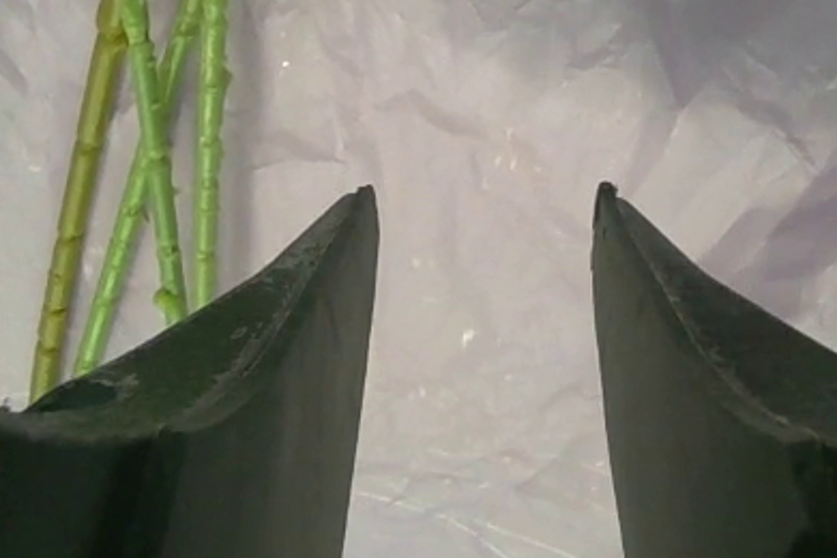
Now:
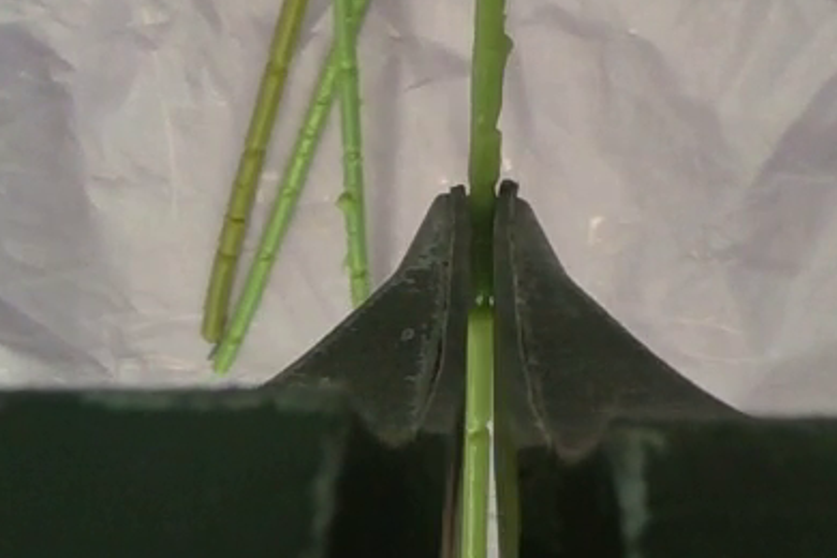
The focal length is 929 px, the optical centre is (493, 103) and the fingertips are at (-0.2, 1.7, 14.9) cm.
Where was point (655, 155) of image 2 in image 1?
[539, 274]
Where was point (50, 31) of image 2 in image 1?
out of view
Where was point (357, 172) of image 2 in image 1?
[175, 268]
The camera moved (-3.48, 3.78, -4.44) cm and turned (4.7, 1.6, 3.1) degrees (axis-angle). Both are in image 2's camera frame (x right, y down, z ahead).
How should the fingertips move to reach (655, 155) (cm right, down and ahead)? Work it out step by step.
Same point in image 1: (539, 274)
Lens distortion: small
Corrected for the turn = (539, 274) rotated by (-4.7, -1.6, -3.1) degrees = (525, 352)
Disparity in y = 352 − 155 = 197 px
Pixels from centre = 352 − 103 = 249 px
Depth = (focal length × move down − pixels from centre × move ahead) / disparity = (929 × 3.78 − 249 × (-4.44)) / 197 = (3511.62 − (-1105.56)) / 197 = 4617.18 / 197 = 23.4 cm
Right of the camera = (x − centre x) × depth / focal length = (655 − 493) × 23.4 / 929 = 4.1 cm
Down from the camera = (y − centre y) × depth / focal length = (155 − 103) × 23.4 / 929 = 1.3 cm
Offset = (right, down, depth) − fingertips = (4.1, 1.3, 23.4) − (-0.2, 1.7, 14.9) = (4.3, -0.4, 8.5) cm
Would closing now pinch that exact spot? no
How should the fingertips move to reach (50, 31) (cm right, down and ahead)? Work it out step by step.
Same point in image 1: out of view, so can't triangulate
Depth ≈ 23.2 cm
Right of the camera = (x − centre x) × depth / focal length = (50 − 493) × 23.2 / 929 = -11.1 cm
Down from the camera = (y − centre y) × depth / focal length = (31 − 103) × 23.2 / 929 = -1.8 cm
Offset = (right, down, depth) − fingertips = (-11.1, -1.8, 23.2) − (-0.2, 1.7, 14.9) = (-10.9, -3.5, 8.3) cm
Would closing now pinch that exact spot? no
